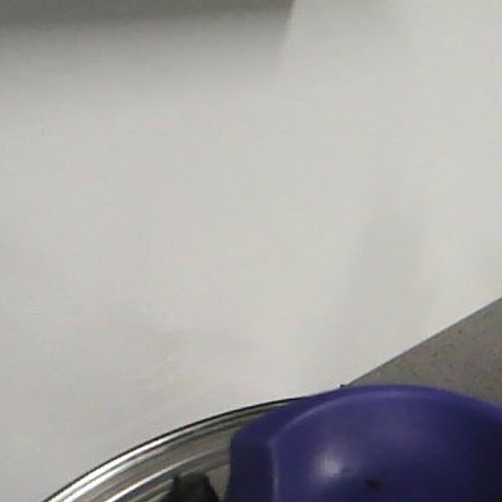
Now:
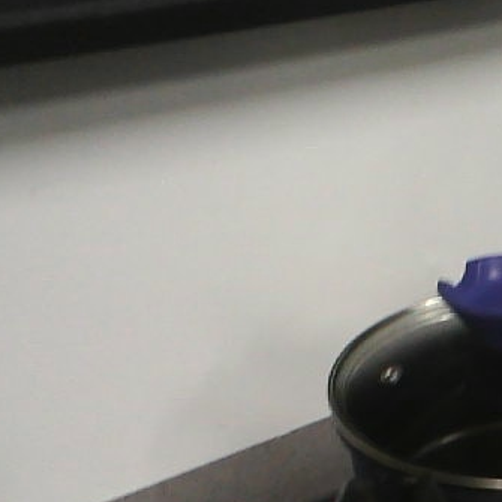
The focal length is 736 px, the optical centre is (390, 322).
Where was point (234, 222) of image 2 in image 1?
out of view
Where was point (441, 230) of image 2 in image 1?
[181, 276]
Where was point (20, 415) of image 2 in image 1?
out of view
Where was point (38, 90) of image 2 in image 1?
out of view
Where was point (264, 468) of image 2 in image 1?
out of view
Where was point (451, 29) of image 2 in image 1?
out of view
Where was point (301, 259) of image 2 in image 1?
out of view
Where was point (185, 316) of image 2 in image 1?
out of view
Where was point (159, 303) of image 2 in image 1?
out of view
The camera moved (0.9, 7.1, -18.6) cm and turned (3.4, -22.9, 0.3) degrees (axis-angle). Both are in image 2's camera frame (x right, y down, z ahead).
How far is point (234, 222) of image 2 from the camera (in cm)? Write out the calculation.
In image 1: out of view, so can't triangulate
Depth by eye ≈ 49.4 cm
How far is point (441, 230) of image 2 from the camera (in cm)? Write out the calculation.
In image 1: (181, 276)
Lens distortion: small
Without the rotation = (181, 276) rotated by (-3.4, 22.9, -0.3) degrees = (481, 321)
Parallax in y = 321 - 230 = 91 px
Pixels from centre = 321 - 322 = -1 px
Depth = (focal length · move down - pixels from centre · move ahead) / parallax = (736 · 7.1 - (-1) · (-18.6)) / 91 = (5225.6 - 18.6) / 91 = 5207 / 91 = 57.2 cm
